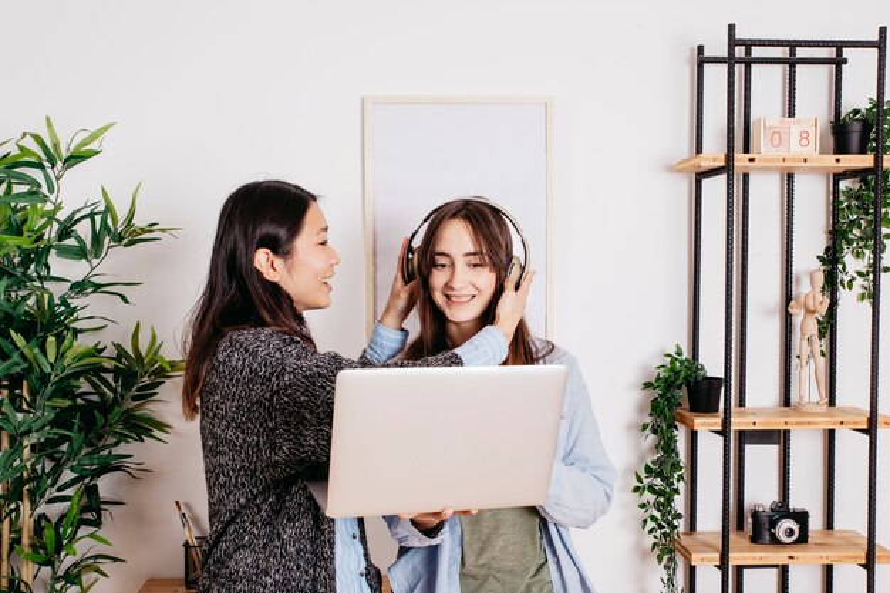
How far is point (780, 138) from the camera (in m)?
2.398
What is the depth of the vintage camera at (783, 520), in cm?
243.6
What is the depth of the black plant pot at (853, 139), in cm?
240.4
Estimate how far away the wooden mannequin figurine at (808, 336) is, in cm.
243.9
